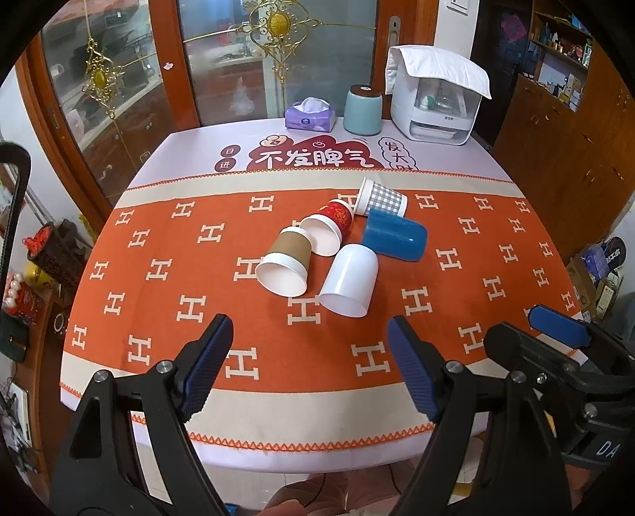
Need depth of the white appliance near [437, 103] from the camera.

55.9 centimetres

Does the grey checked cup near [380, 197] or the teal canister near [363, 109] sit farther from the camera?

The teal canister

what depth is the point at [293, 456] at

22.6 centimetres

Could you estimate how far the purple tissue box near [310, 115] is from the camera?

64.0 centimetres

What distance separates the table near [159, 238] from the camera?

42.7 centimetres

the depth at the white plastic cup near [349, 280]?

31.7 centimetres

In this image, which is closer: the red paper cup near [330, 228] or the brown paper cup near [285, 262]?

The brown paper cup

Which one is more in the foreground, the blue plastic cup near [395, 240] or the point at [403, 320]?

The point at [403, 320]

